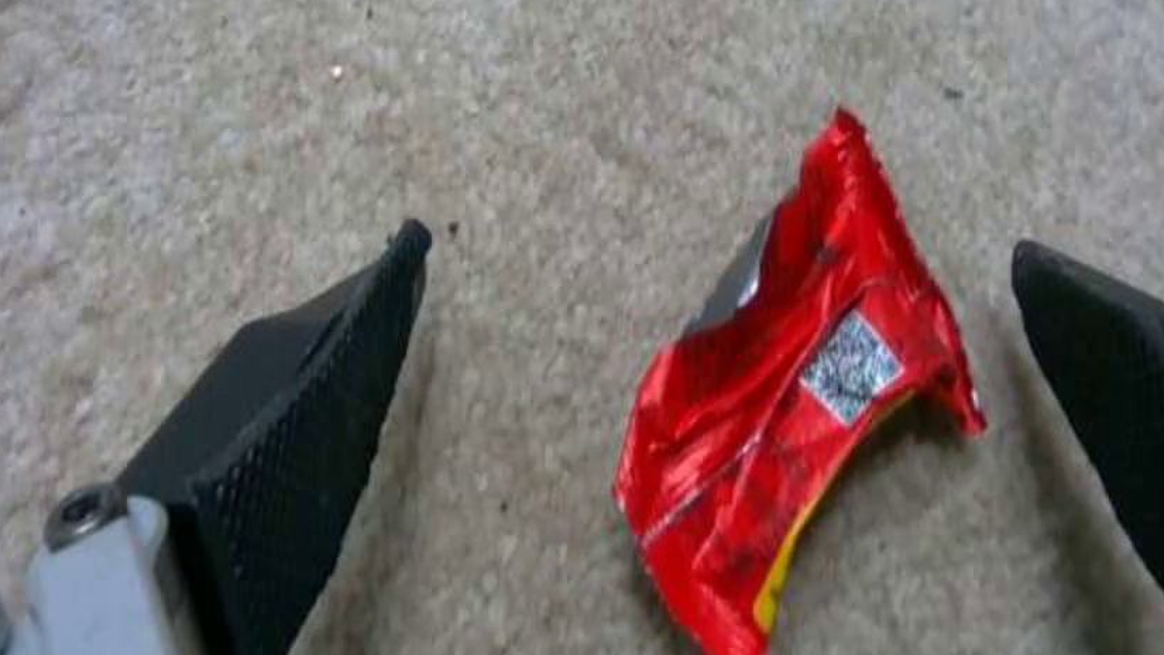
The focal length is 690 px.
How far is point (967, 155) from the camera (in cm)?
15.3
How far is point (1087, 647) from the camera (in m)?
0.109
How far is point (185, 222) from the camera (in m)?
0.143
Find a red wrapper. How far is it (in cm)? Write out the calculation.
Pixel: (782, 404)
Edge pixels: (646, 569), (920, 257)
Apparent size = √((920 - 646)² + (569 - 257)²) = 415 px
True size ≈ 6.5 cm
Depth = focal length × true size / apparent size = 690 × 6.5 / 415 = 10.8 cm
